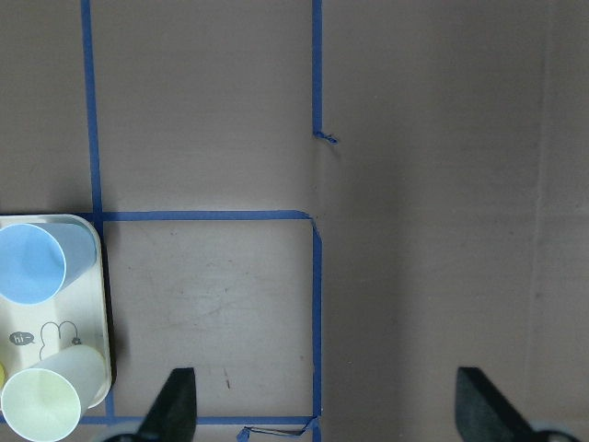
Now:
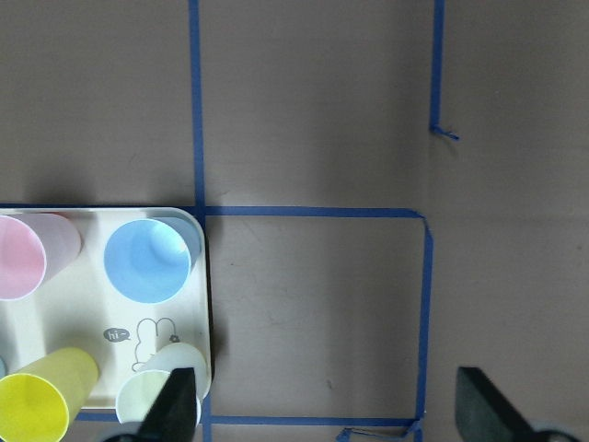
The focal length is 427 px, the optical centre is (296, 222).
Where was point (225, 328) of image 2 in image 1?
[124, 330]
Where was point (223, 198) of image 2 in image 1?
[118, 204]
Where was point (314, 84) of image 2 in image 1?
[200, 95]
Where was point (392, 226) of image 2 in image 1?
[281, 228]
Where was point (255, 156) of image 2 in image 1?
[147, 163]
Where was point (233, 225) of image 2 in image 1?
[129, 230]
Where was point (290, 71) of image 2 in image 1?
[177, 83]
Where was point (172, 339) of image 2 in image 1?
[74, 341]
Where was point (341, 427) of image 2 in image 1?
[241, 426]
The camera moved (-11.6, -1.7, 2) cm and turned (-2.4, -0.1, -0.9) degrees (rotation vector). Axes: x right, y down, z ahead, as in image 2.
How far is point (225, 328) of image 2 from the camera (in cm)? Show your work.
Same point in image 1: (124, 330)
Lens distortion: small
With the camera's turn undone = (124, 330) rotated by (2.4, 0.1, 0.9) degrees = (125, 308)
Parallax in x = 125 - 225 = -100 px
Pixels from centre = 125 - 296 = -171 px
Depth = (focal length * move right - pixels from centre * move ahead) / parallax = (427 * (-11.6) - (-171) * 2) / (-100) = (-4953.2 - (-342)) / (-100) = -4611.2 / (-100) = 46.1 cm
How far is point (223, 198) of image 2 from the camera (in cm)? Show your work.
Same point in image 1: (118, 204)
Lens distortion: small
With the camera's turn undone = (118, 204) rotated by (2.4, 0.1, 0.9) degrees = (119, 183)
Parallax in x = 119 - 223 = -104 px
Pixels from centre = 119 - 296 = -177 px
Depth = (focal length * move right - pixels from centre * move ahead) / parallax = (427 * (-11.6) - (-177) * 2) / (-104) = (-4953.2 - (-354)) / (-104) = -4599.2 / (-104) = 44.2 cm
